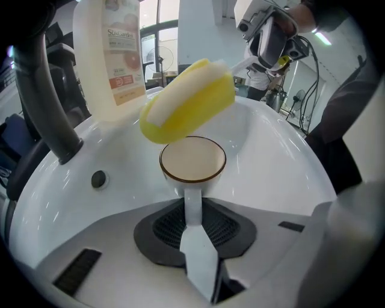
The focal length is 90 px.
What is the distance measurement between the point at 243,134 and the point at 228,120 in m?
0.056

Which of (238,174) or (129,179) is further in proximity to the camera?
(238,174)

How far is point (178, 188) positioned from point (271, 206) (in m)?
0.132

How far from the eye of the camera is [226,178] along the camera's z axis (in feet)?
0.563

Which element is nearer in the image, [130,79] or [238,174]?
[130,79]

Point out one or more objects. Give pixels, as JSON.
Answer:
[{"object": "brush", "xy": [187, 100]}, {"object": "cup", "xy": [193, 159]}]

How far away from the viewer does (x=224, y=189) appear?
0.158m

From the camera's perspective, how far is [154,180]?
5.81 inches

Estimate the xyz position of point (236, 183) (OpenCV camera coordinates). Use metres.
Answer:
(0.081, 0.057, 0.158)

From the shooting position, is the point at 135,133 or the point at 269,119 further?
the point at 269,119

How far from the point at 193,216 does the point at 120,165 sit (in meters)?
0.111

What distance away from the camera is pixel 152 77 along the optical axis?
2.525 meters

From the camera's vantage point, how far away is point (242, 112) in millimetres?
214

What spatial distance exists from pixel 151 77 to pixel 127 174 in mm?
4075

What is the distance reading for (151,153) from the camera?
158mm

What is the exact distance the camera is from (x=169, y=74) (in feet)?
8.023

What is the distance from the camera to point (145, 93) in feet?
0.469

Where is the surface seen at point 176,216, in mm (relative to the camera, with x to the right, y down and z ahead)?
(-16, 61, 77)
